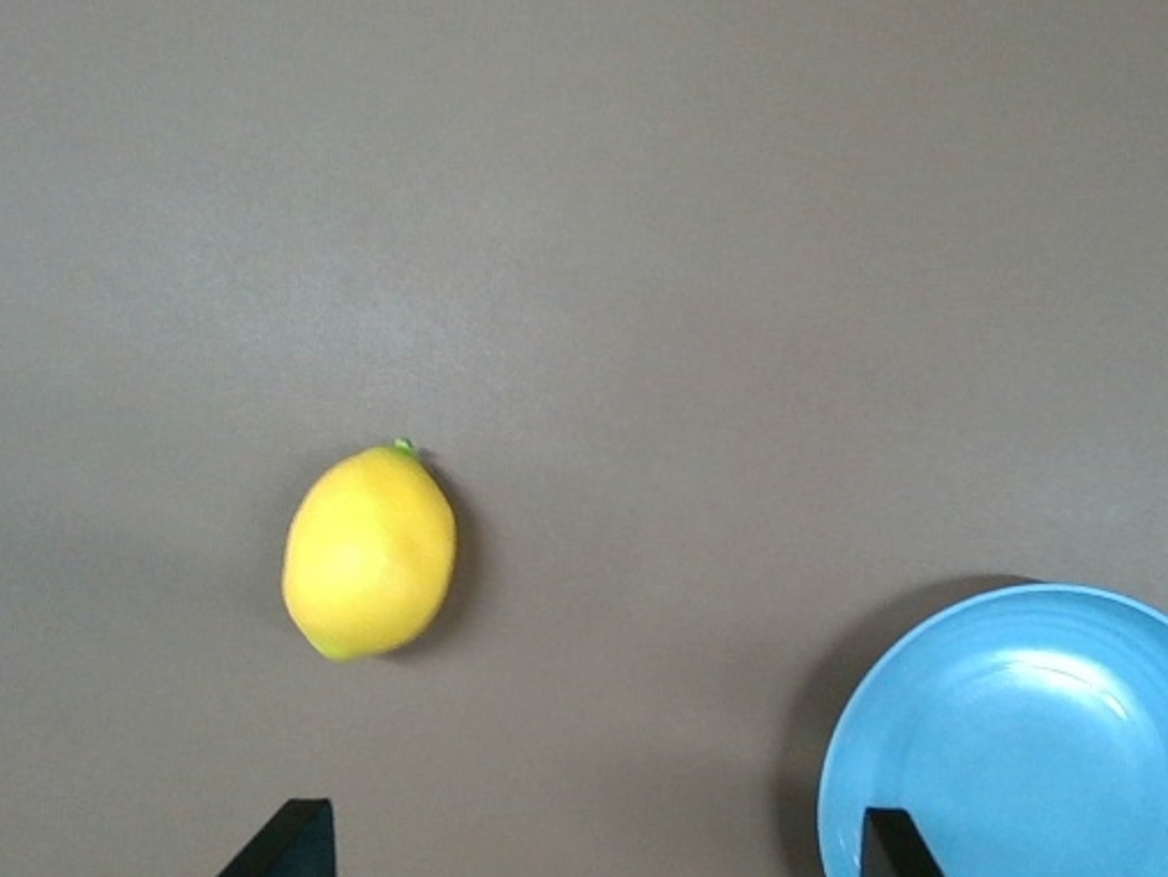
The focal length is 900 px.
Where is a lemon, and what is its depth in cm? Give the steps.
Location: (375, 531)
Edge pixels: (325, 471), (410, 640)
Apparent span = sqrt((410 - 325)^2 + (640 - 471)^2) = 189 px
Physical span ≈ 7.8 cm
Depth = focal length * physical span / apparent span = 900 * 7.8 / 189 = 37.1 cm
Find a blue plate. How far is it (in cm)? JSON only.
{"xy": [1072, 751], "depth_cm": 40.3}
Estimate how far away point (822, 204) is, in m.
0.401
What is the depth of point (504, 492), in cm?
40.2
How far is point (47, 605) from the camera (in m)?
0.398
